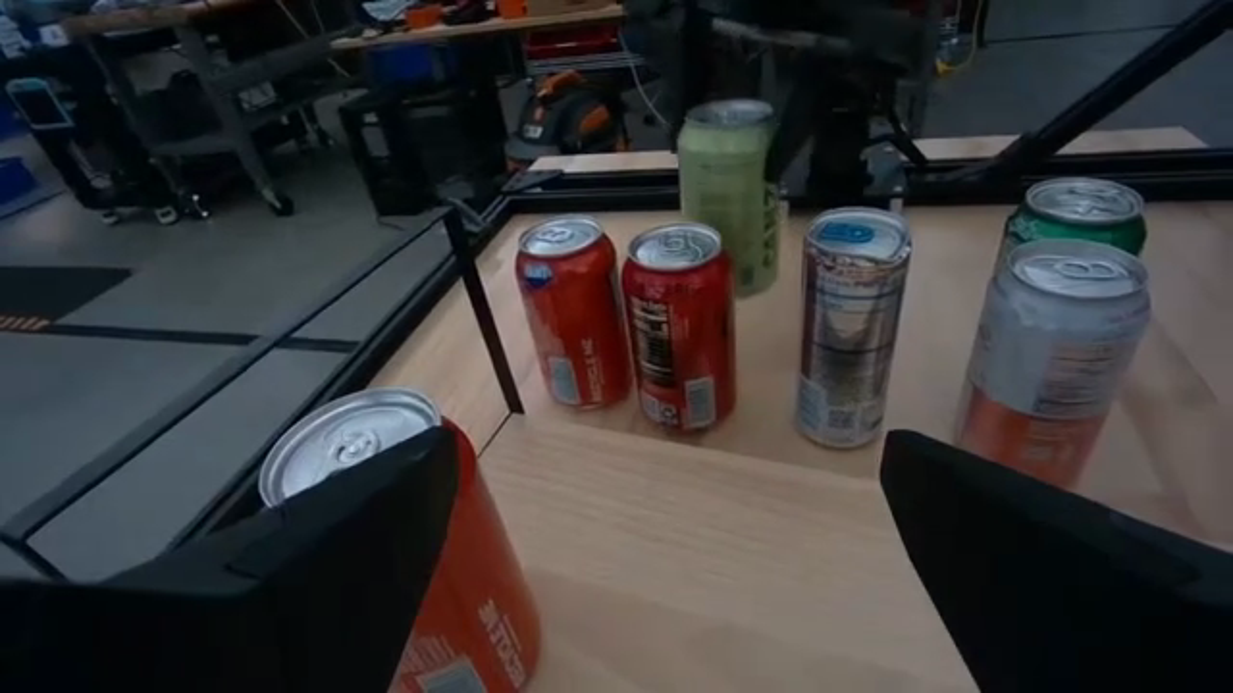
[request] Which side edge of the image is the silver-and-orange can at (x=1068, y=305) not nearer to than the red Zero can at (x=679, y=268), right or left?
[reply] left
[request] If I tell a helper to swap the silver-and-orange can at (x=1068, y=305) with the red Zero can at (x=679, y=268), in which direction would they carry the red Zero can at (x=679, y=268) across the image, right or left?
[reply] right
